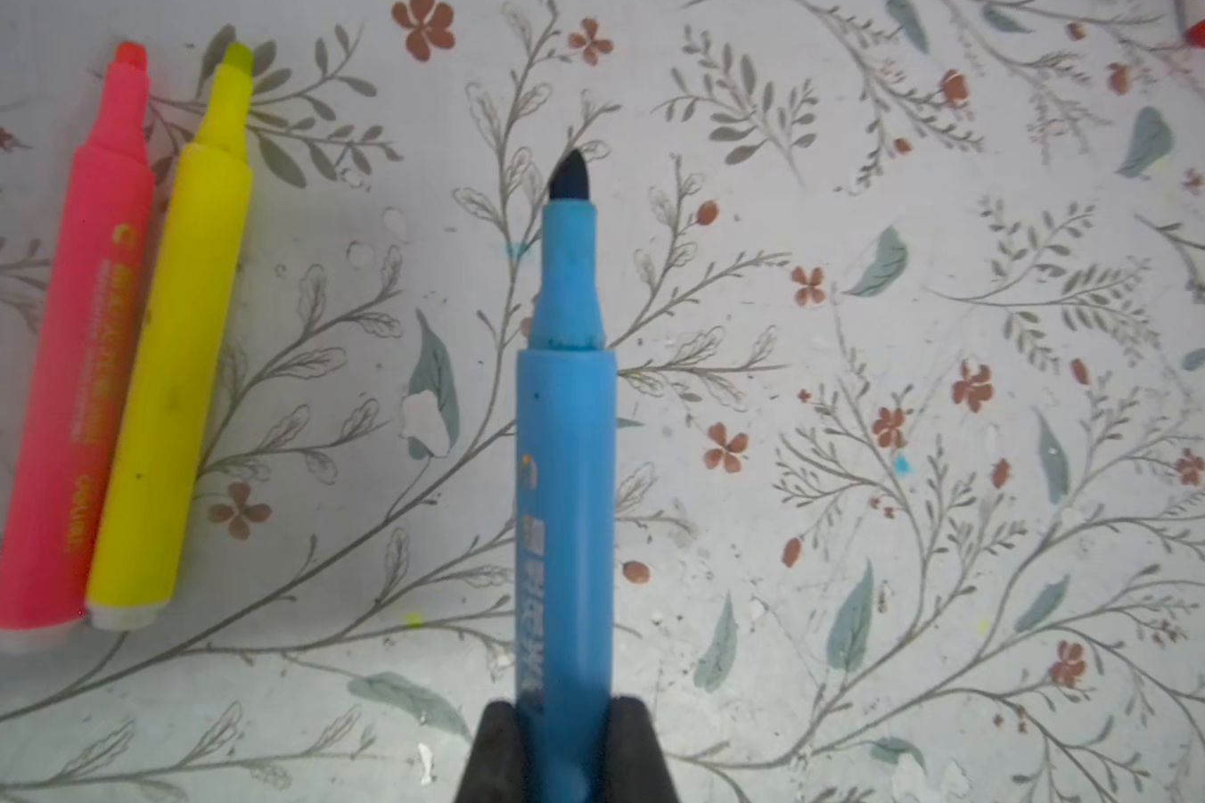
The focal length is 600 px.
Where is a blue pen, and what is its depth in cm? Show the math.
Pixel: (563, 470)
Endpoints: (516, 541), (612, 542)
Span in the image = sqrt((612 - 516)^2 + (542 - 541)^2) = 96 px
Actual span ≈ 1.4 cm
Depth = focal length * actual span / span in the image = 600 * 1.4 / 96 = 8.8 cm
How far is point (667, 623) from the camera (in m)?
0.167
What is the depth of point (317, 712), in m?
0.144
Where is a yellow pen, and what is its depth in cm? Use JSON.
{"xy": [142, 533], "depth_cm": 12.5}
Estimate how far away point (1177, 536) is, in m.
0.219
